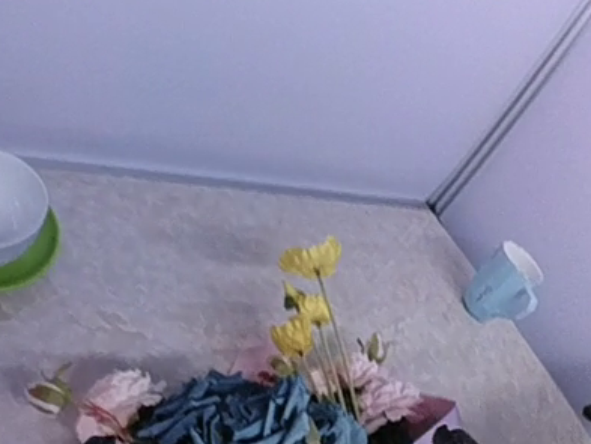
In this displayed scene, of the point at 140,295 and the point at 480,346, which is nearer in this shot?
the point at 140,295

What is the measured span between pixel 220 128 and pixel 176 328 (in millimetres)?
277

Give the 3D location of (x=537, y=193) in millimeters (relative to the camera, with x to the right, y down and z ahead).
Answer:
(441, -48, 899)

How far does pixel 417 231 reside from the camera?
887mm

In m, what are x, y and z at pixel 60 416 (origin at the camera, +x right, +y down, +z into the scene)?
(-0.174, 0.148, 0.355)

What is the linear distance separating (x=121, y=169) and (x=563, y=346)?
772 millimetres

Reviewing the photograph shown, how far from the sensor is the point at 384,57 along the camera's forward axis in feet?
2.254

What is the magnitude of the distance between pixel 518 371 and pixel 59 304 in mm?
644

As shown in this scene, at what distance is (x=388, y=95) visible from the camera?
2.450 ft

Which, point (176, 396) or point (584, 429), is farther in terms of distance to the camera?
point (584, 429)

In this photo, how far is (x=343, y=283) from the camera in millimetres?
666

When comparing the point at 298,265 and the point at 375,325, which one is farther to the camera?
the point at 375,325

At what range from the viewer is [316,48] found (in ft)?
2.054

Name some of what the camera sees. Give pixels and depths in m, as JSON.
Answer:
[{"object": "flowers", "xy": [266, 431], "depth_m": 0.310}]

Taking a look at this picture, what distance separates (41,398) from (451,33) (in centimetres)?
67.8

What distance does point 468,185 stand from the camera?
1.018 meters

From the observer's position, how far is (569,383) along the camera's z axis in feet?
2.693

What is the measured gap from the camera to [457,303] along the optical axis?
78.8cm
